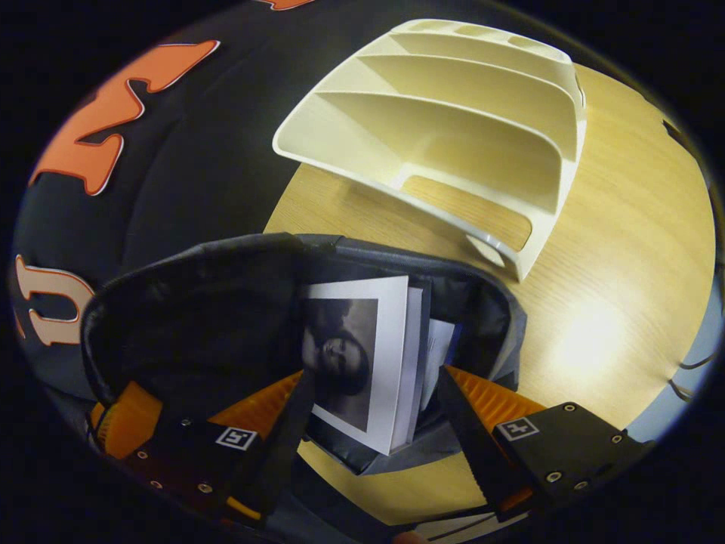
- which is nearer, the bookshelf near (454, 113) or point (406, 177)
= bookshelf near (454, 113)
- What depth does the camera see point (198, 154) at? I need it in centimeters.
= 31.3
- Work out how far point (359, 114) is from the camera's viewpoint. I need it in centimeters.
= 20.2
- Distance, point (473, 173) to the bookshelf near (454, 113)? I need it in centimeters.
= 10.3
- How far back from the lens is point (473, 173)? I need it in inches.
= 8.6
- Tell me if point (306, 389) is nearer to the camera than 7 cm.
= No
